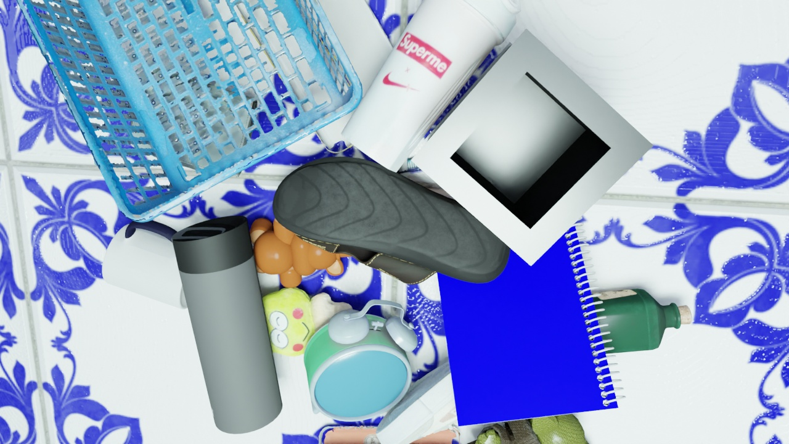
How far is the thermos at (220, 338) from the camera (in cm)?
65.4
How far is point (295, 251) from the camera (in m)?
0.64
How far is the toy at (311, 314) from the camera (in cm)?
70.1
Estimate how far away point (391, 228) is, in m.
0.60
